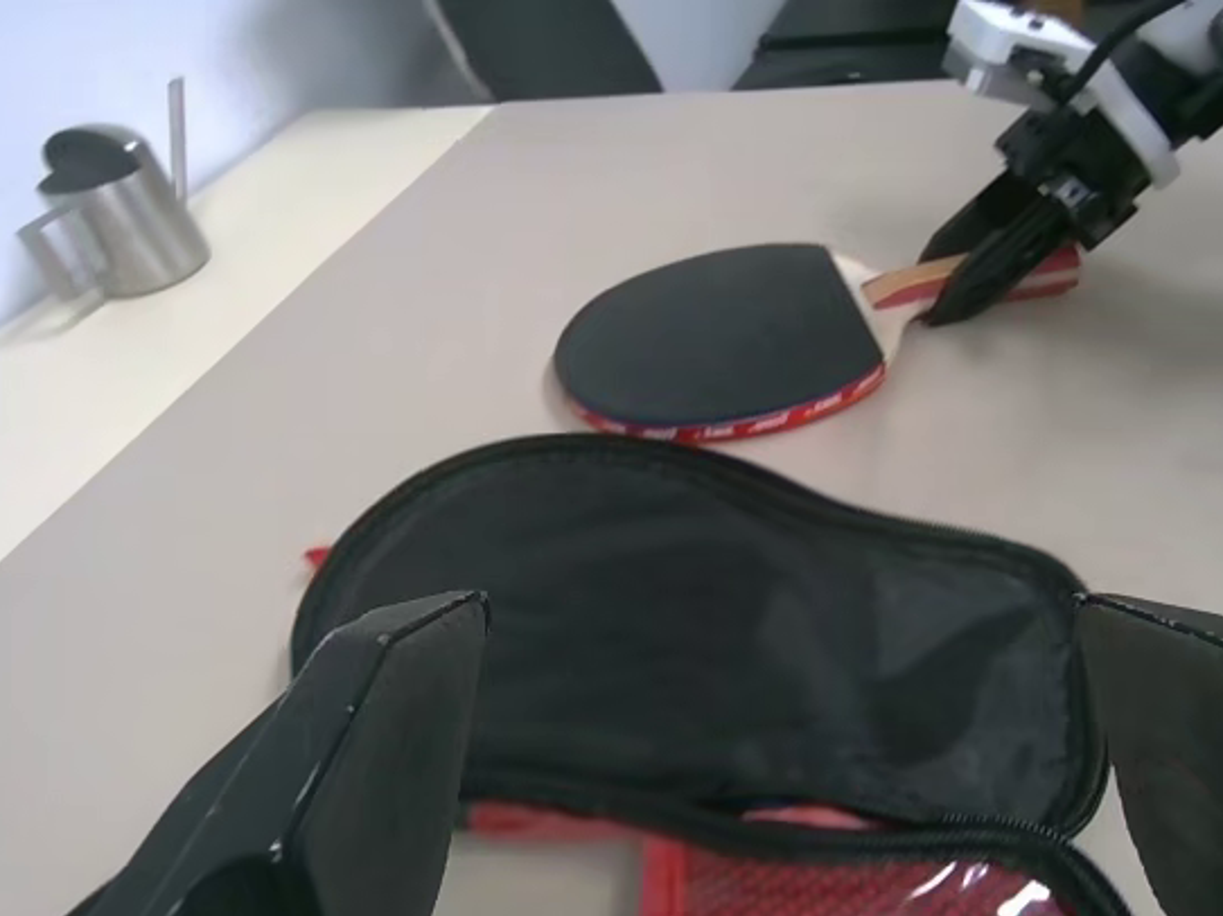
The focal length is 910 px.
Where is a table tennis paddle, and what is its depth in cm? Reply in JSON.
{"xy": [734, 344], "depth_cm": 41.4}
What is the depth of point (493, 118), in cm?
69.5
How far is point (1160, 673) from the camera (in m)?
0.086
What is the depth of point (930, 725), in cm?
26.3
